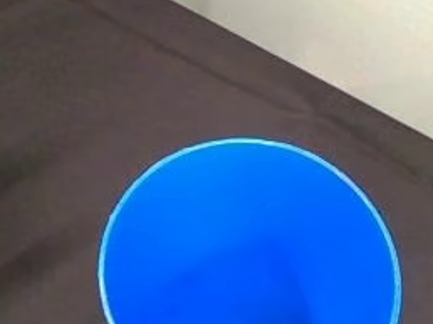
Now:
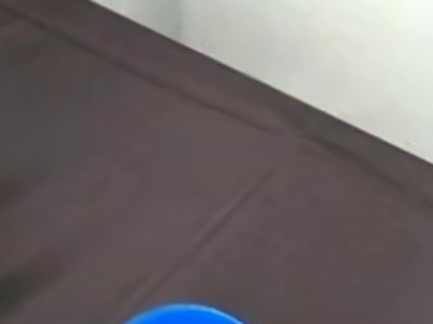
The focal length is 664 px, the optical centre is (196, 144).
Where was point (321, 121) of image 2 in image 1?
[339, 101]
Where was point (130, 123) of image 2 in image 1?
[154, 98]
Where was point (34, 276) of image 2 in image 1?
[63, 245]
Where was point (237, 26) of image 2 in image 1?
out of view
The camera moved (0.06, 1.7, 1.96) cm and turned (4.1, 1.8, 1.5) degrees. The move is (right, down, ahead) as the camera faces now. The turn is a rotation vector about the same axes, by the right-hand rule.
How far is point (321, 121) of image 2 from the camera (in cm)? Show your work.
Same point in image 1: (339, 101)
Lens distortion: small
Corrected for the turn = (339, 101) rotated by (-4.1, -1.8, -1.5) degrees = (316, 145)
Disparity in y = 145 - 121 = 24 px
Pixels from centre = 145 - 144 = 1 px
Depth = (focal length · move down - pixels from centre · move ahead) / disparity = (664 · 1.7 - 1 · 1.96) / 24 = (1128.8 - 1.96) / 24 = 1126.84 / 24 = 47.0 cm
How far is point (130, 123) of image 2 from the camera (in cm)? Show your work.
Same point in image 1: (154, 98)
Lens distortion: small
Corrected for the turn = (154, 98) rotated by (-4.1, -1.8, -1.5) degrees = (133, 147)
Disparity in y = 147 - 123 = 24 px
Pixels from centre = 147 - 144 = 3 px
Depth = (focal length · move down - pixels from centre · move ahead) / disparity = (664 · 1.7 - 3 · 1.96) / 24 = (1128.8 - 5.88) / 24 = 1122.92 / 24 = 46.8 cm
